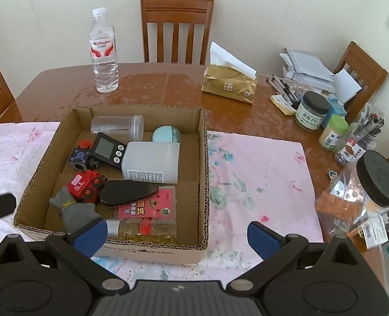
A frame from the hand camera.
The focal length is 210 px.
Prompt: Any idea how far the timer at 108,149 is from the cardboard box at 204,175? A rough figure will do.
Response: ~167 millimeters

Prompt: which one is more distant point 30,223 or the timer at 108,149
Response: The timer at 108,149

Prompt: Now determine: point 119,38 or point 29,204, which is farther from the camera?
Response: Point 119,38

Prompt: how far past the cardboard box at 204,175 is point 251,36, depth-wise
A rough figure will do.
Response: ~840 millimeters

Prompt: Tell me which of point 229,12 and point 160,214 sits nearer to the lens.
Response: Point 160,214

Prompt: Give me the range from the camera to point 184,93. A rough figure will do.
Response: ~527 millimeters

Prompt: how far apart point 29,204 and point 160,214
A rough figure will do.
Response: ~192 millimeters

